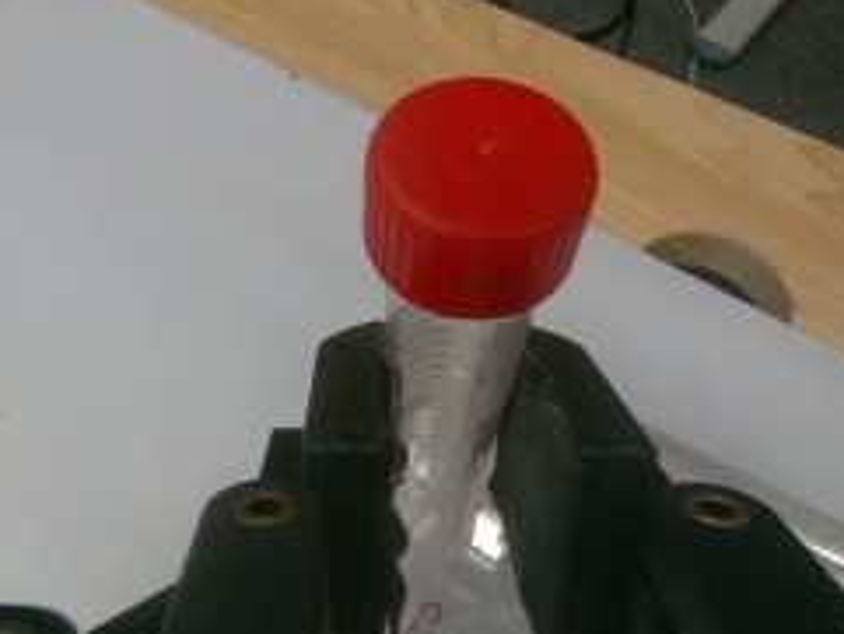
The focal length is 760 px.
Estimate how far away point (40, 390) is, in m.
0.203
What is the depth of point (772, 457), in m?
0.187
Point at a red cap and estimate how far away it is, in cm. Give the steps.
Pixel: (481, 194)
Edges: (481, 78), (481, 317)
Span in pixels = 317 - 78 = 239 px
True span: about 1.8 cm
Depth = focal length * true span / span in pixels = 760 * 1.8 / 239 = 5.7 cm
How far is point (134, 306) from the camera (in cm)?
21.6
